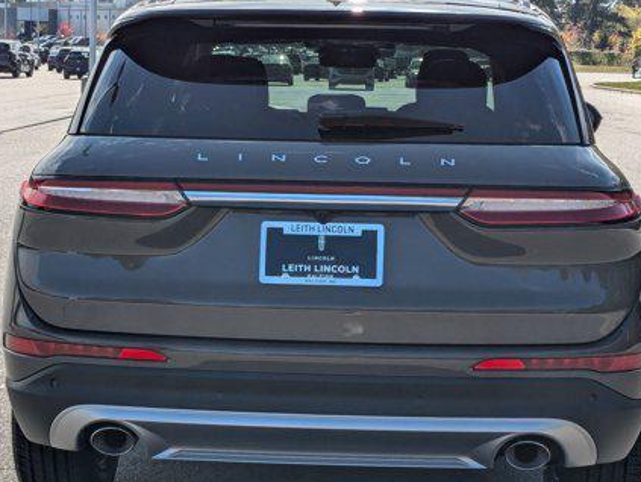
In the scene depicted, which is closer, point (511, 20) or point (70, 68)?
point (511, 20)

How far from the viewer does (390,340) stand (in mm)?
3609

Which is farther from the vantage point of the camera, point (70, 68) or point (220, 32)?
point (70, 68)

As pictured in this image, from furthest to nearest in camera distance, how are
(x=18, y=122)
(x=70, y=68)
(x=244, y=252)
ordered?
(x=70, y=68) > (x=18, y=122) > (x=244, y=252)

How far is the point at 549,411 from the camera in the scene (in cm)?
365

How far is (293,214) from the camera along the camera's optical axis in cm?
359

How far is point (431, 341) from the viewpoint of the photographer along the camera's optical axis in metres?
3.61

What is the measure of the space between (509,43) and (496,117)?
0.31 m

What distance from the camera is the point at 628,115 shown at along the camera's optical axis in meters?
38.4

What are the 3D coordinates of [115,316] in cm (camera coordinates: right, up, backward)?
(-57, -21, -365)

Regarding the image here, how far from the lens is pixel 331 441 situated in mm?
3631

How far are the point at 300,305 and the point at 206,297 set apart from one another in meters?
0.26

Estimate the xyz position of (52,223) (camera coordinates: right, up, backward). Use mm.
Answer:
(-763, 50, -3705)

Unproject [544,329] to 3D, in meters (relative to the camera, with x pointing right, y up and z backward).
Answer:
(0.62, -0.24, -3.63)

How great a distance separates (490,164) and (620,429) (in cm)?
85

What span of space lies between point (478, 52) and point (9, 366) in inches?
68.7

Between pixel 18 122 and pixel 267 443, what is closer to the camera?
pixel 267 443

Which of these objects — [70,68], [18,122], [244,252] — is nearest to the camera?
[244,252]

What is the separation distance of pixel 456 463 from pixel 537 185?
2.67 feet

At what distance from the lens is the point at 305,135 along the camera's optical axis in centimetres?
380

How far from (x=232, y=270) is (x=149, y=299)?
25cm

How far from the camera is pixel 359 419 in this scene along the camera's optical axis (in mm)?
3596

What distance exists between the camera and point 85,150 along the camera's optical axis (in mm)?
3783
